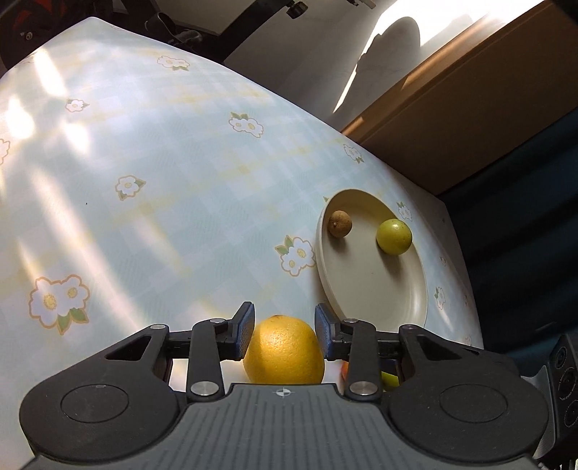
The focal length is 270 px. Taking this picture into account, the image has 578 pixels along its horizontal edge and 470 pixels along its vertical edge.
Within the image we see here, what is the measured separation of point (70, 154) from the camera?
0.159 metres

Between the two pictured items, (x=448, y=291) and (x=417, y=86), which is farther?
(x=448, y=291)

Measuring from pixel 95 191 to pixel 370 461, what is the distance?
22.1cm

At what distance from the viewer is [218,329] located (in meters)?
0.100

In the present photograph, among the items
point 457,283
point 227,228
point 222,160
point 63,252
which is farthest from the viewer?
point 457,283

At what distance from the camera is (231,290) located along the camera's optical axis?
0.204 meters

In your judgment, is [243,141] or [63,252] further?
[243,141]

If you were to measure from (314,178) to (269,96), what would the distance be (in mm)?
152

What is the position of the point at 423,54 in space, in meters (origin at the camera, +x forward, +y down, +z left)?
(0.371, -0.365, -0.265)

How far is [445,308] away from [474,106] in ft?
1.270

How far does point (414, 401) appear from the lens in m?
0.053

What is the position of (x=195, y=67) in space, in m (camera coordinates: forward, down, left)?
(0.288, -0.235, 0.119)

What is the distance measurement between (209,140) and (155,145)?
5.8cm

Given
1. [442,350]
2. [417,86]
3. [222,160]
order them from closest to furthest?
1. [442,350]
2. [222,160]
3. [417,86]

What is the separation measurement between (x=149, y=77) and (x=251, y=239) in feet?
0.737

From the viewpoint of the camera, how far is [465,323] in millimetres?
445

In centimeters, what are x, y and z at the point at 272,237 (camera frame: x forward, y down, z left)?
(24.9, -0.7, 1.2)

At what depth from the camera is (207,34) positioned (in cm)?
51.7

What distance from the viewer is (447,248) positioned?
516 mm

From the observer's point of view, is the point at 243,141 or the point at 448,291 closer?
the point at 243,141

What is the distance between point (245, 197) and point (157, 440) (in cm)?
22.5

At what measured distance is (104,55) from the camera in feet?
0.683

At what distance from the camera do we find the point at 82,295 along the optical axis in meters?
0.136
